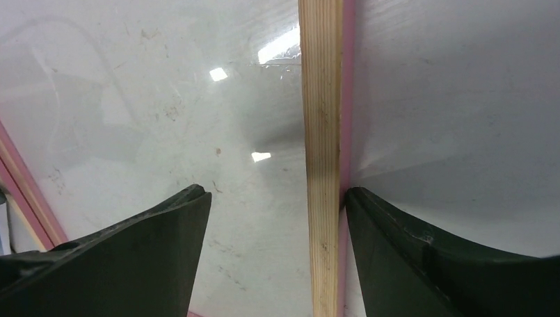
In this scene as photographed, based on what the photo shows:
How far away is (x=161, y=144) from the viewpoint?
199mm

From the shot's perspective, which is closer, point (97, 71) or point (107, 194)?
point (97, 71)

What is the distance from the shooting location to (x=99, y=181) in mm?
253

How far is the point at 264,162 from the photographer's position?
0.171 m

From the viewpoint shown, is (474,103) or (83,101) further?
(83,101)

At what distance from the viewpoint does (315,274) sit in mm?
175

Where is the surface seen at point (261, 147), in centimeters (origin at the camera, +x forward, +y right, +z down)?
(16.6, -1.0, -0.6)

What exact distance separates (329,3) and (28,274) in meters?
0.110

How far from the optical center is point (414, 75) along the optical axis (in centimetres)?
11.7

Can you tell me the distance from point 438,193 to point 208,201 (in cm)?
11.0

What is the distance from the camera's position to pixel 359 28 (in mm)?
117

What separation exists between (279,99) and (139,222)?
0.277 feet

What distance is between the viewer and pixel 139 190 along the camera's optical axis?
23.5cm

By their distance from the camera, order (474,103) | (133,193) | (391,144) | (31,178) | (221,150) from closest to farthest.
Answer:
(474,103)
(391,144)
(221,150)
(133,193)
(31,178)

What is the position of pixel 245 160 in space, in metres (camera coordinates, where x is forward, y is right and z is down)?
(0.176, -0.020, 0.001)

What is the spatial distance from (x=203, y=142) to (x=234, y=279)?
0.123 metres

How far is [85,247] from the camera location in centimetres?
7.2
